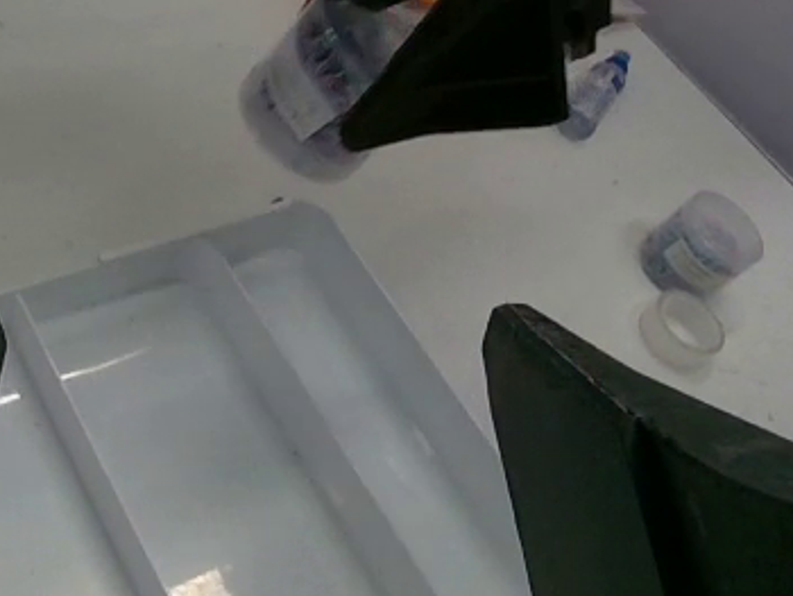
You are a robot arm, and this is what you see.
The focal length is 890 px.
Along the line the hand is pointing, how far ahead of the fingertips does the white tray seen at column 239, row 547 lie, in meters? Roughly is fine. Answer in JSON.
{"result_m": 0.06}
